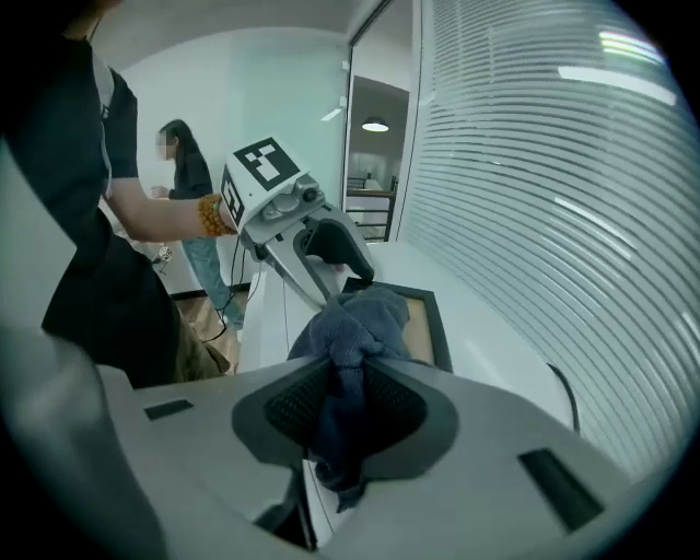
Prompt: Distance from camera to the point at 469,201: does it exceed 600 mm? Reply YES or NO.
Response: NO.

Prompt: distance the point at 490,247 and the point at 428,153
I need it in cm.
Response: 36.4 cm.

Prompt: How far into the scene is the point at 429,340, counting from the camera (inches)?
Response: 5.8 in.

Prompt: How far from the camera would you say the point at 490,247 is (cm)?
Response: 34.1 cm.

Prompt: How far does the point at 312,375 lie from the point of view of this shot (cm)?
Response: 7.9 cm.

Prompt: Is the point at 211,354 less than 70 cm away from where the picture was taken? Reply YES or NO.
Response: YES.

